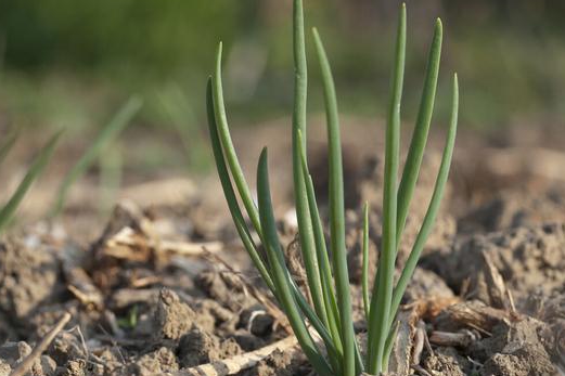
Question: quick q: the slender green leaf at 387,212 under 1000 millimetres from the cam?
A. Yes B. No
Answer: A. Yes

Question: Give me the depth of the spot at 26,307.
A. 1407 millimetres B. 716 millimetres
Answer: B. 716 millimetres

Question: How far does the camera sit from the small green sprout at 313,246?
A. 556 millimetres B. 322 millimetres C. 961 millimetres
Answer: A. 556 millimetres

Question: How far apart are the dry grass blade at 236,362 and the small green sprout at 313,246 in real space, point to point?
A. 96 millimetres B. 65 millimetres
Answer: B. 65 millimetres

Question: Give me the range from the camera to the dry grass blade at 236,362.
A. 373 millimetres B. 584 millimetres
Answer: B. 584 millimetres

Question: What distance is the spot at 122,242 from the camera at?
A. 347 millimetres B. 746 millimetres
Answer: B. 746 millimetres

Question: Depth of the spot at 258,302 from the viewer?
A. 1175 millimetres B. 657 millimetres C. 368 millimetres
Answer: B. 657 millimetres

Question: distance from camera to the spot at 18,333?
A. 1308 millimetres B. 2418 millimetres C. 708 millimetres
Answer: C. 708 millimetres

